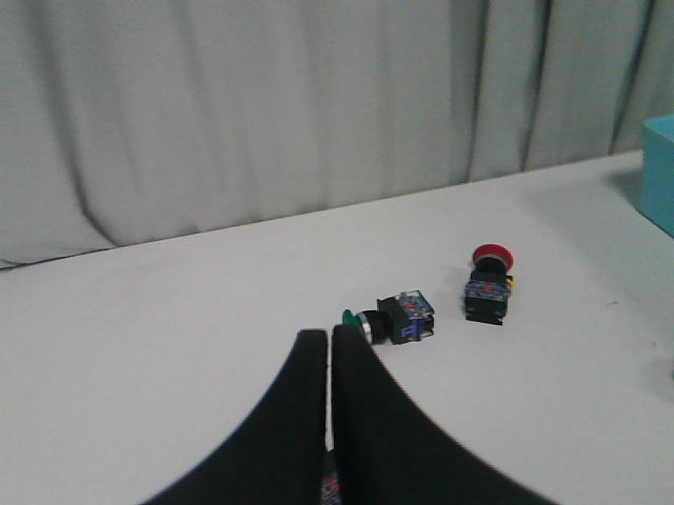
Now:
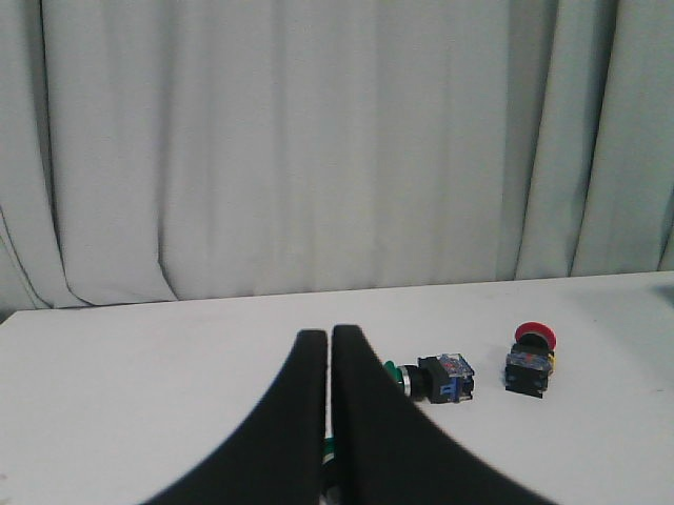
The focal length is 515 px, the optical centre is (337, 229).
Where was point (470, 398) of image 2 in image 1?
[431, 334]
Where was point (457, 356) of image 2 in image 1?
[416, 293]
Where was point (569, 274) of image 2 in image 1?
[522, 168]
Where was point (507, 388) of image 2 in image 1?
[466, 318]
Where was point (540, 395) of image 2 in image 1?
[500, 322]
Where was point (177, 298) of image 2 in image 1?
[115, 244]
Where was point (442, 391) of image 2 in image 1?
[403, 333]
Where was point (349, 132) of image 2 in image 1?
[277, 44]
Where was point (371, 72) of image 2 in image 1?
out of view
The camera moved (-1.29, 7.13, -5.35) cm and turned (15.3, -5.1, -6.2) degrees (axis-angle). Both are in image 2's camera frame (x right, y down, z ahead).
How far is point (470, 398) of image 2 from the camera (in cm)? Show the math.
In image 1: (431, 334)
Lens distortion: small
Corrected for the turn = (431, 334) rotated by (-15.3, 5.1, 6.2) degrees = (470, 507)
Shift in y = 507 - 398 = 109 px
Pixels from centre = 507 - 229 = 278 px
Depth = (focal length * move down - pixels from centre * move ahead) / shift = (515 * 7.13 - 278 * (-5.35)) / 109 = (3671.95 - (-1487.3)) / 109 = 5159.25 / 109 = 47.3 cm
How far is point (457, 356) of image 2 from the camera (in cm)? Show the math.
In image 1: (416, 293)
Lens distortion: small
Corrected for the turn = (416, 293) rotated by (-15.3, 5.1, 6.2) degrees = (456, 455)
Shift in y = 455 - 356 = 99 px
Pixels from centre = 455 - 229 = 226 px
Depth = (focal length * move down - pixels from centre * move ahead) / shift = (515 * 7.13 - 226 * (-5.35)) / 99 = (3671.95 - (-1209.1)) / 99 = 4881.05 / 99 = 49.3 cm
